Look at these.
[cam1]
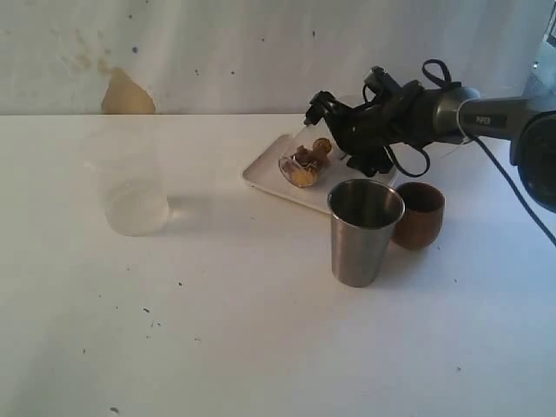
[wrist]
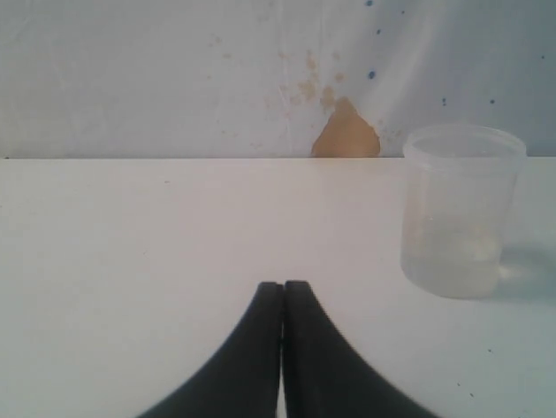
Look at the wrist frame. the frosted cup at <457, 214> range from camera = 36.9 cm.
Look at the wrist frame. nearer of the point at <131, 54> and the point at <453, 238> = The point at <453, 238>.
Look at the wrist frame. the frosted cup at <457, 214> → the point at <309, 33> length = 37.0 cm.
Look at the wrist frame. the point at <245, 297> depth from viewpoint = 41.6 cm.
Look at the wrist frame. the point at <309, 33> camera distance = 61.5 cm.
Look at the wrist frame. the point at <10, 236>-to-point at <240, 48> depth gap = 10.4 cm.
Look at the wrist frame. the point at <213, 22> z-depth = 61.5 cm.
